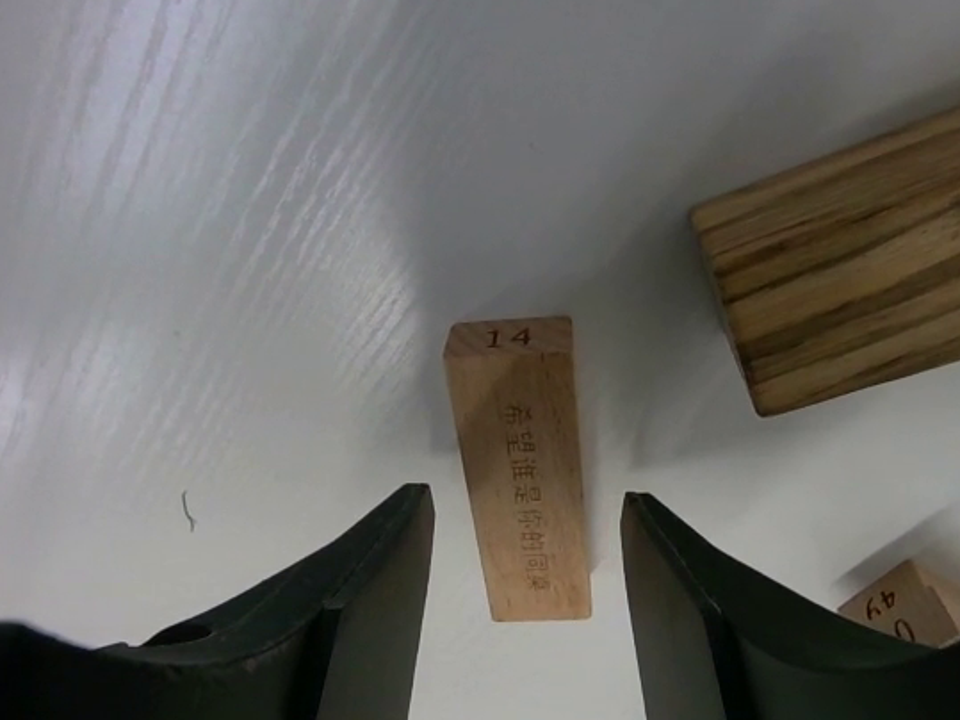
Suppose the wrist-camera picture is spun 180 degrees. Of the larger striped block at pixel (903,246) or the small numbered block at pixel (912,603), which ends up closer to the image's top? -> The small numbered block
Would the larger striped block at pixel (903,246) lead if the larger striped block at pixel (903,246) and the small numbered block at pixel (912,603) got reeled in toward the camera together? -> Yes
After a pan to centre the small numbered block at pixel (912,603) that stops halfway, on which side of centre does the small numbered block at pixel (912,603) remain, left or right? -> Right
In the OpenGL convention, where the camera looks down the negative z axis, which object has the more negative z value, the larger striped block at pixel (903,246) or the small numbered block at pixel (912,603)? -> The small numbered block
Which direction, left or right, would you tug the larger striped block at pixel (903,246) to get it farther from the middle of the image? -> Right
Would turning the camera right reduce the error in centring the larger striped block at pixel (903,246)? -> Yes
